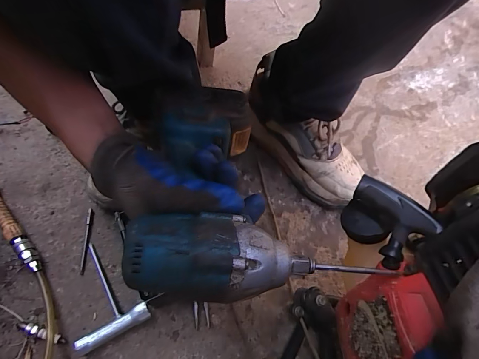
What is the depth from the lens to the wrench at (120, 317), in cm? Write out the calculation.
Edges: (90, 243), (90, 352)
True size across the line of sight ~ 14.4 cm
Size in the image = 352 - 243 = 109 px
Focal length ~ 310 px
Distance from the camera = focal length * true size / size in the image = 310 * 14.4 / 109 = 41.0 cm
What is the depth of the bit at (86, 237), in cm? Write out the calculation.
Edges: (91, 208), (81, 275)
True size across the line of sight ~ 9.9 cm
Size in the image = sqrt((91 - 81)**2 + (275 - 208)**2) = 68 px
Distance from the camera = focal length * true size / size in the image = 310 * 9.9 / 68 = 45.1 cm
